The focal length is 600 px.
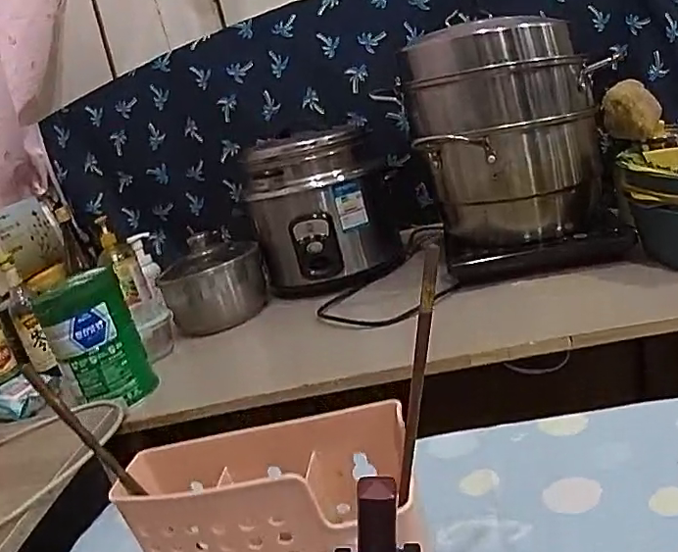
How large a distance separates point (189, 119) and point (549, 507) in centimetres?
107.3

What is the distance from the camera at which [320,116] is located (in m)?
1.189

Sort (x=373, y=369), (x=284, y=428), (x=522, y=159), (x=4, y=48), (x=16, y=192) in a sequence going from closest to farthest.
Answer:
(x=284, y=428) → (x=373, y=369) → (x=522, y=159) → (x=4, y=48) → (x=16, y=192)

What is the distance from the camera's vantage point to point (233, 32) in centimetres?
115.4

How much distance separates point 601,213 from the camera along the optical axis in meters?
0.863

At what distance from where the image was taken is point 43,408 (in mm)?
905

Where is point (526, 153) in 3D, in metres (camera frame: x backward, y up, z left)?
(-0.789, 0.174, -0.248)

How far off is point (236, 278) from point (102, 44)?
2.512 ft

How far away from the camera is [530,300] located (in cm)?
76.1

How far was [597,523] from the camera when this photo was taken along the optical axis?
0.386 metres

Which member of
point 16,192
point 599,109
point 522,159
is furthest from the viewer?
point 16,192

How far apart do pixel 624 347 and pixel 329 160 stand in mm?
525

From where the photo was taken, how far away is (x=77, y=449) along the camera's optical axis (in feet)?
2.099

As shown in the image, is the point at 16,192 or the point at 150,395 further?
the point at 16,192

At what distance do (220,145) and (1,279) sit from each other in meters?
0.529

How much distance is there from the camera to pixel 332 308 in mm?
936

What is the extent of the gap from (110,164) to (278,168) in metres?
0.541

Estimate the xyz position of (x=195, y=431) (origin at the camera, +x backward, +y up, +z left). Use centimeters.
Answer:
(-78.0, -20.2, 19.4)

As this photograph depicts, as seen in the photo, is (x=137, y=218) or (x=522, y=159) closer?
(x=522, y=159)

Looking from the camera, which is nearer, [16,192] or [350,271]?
[350,271]

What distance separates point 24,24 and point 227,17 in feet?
1.501

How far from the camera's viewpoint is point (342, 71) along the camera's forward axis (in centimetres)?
115.0

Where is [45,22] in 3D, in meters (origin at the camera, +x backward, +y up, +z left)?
(-1.213, 0.626, 0.672)
